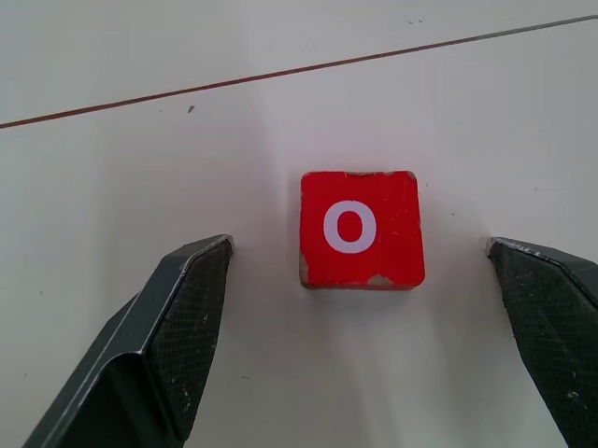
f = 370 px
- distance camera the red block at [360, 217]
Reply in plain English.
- From the viewpoint of this photo, the red block at [360, 217] is 3.8 inches away.
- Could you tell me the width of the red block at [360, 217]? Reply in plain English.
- To fit around the red block at [360, 217], the fingers should spread 1.2 inches.
